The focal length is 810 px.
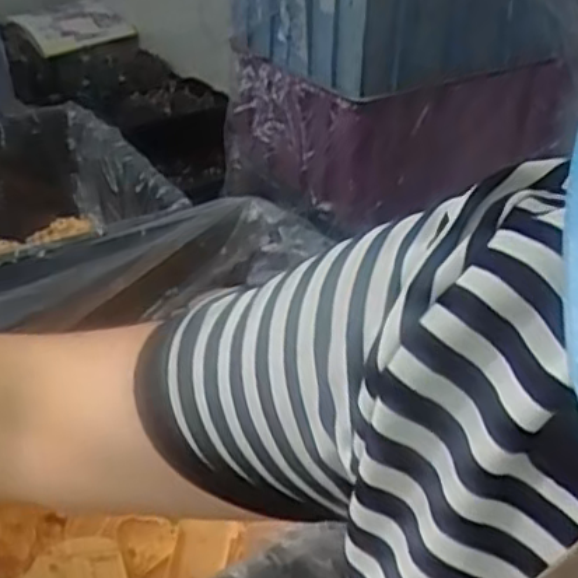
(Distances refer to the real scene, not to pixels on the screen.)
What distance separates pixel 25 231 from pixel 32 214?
0.033 metres

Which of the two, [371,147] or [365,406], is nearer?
[365,406]

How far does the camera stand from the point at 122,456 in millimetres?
345

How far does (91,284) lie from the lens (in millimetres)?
831

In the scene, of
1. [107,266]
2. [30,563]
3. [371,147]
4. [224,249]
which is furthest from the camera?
[371,147]

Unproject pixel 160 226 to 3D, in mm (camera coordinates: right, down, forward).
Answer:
(-144, -70, 899)

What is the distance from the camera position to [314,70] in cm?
138.0

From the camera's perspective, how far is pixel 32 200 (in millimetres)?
1274

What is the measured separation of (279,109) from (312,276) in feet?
3.931

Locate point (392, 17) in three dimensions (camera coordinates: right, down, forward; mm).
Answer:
(165, -430, 1273)

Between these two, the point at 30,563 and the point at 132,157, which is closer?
the point at 30,563

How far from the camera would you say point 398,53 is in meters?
1.302

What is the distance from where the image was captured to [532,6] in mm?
1426

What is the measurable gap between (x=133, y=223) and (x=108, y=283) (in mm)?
94

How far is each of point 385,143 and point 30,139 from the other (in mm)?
581

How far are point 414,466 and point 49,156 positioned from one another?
44.14 inches

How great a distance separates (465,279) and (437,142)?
4.083 feet

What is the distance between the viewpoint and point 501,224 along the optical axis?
0.852 ft

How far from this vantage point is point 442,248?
260 mm

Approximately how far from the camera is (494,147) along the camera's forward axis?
5.150 ft

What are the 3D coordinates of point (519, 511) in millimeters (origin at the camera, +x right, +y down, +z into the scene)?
(64, 62, 241)

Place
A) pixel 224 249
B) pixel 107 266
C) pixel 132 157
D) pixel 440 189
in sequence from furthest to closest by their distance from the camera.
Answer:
pixel 440 189
pixel 132 157
pixel 224 249
pixel 107 266

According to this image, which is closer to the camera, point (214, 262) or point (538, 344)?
point (538, 344)
